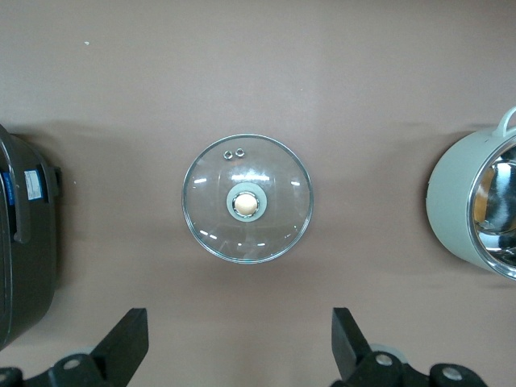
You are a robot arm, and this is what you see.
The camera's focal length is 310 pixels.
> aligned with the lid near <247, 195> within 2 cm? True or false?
False.
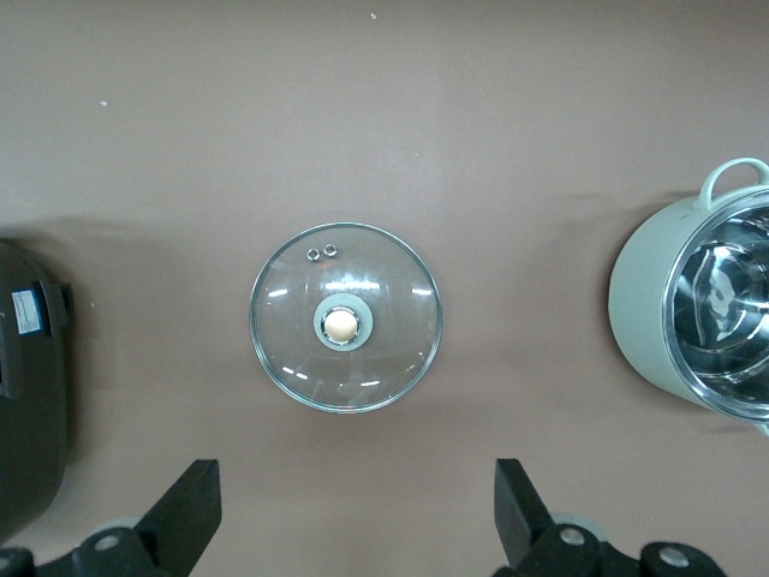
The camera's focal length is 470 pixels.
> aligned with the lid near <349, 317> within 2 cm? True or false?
False.
